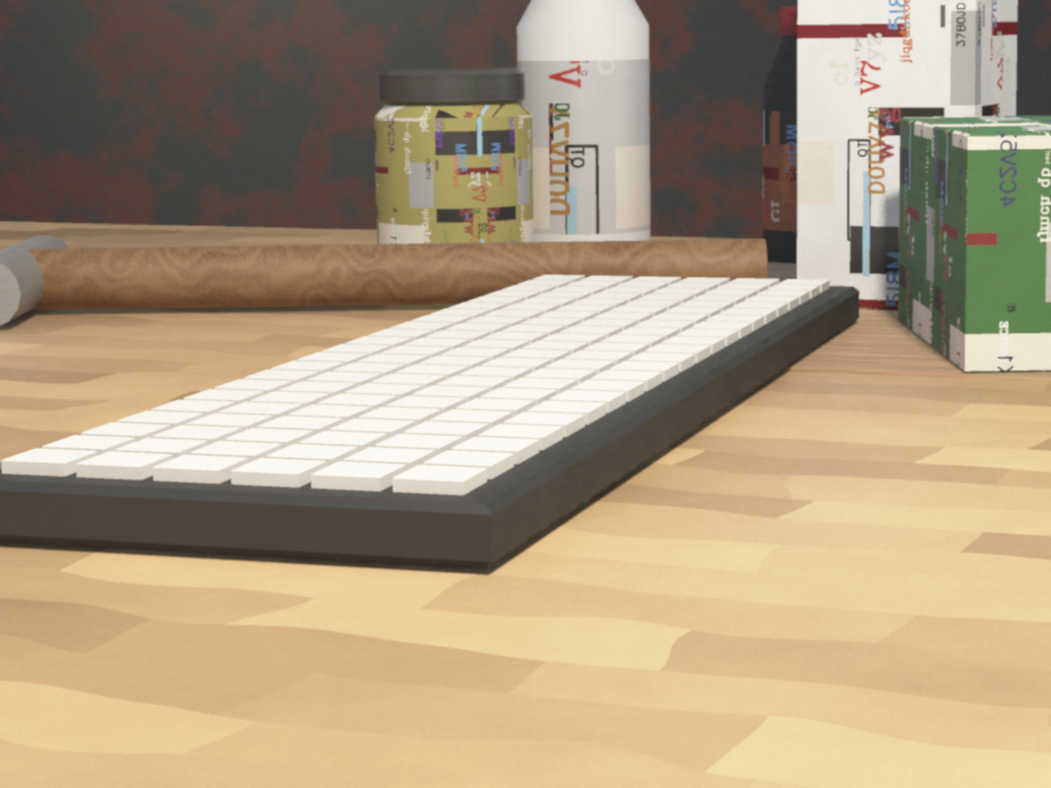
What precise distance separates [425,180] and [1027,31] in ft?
8.544

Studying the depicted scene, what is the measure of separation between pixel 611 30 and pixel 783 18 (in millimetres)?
82

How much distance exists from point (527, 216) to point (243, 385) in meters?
0.421

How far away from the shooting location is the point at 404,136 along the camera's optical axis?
3.458 feet

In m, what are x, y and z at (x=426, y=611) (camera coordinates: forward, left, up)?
(0.484, 0.020, -0.043)

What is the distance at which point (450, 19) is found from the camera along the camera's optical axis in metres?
3.415

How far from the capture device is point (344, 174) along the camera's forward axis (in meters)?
3.430

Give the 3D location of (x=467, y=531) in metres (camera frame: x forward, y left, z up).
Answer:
(0.514, 0.012, -0.029)

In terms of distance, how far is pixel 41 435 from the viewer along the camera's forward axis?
70.1 cm

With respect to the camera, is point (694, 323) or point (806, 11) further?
point (806, 11)

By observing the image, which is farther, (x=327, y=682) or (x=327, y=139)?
(x=327, y=139)

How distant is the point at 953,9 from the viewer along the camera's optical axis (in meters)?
0.931

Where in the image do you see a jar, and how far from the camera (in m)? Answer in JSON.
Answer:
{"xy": [454, 157], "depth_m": 1.049}

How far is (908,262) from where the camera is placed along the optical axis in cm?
89.7

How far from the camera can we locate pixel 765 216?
1.159m

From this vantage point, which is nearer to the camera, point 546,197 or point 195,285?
point 195,285

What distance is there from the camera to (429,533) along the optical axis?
517 millimetres

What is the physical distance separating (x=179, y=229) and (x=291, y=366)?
0.720 m
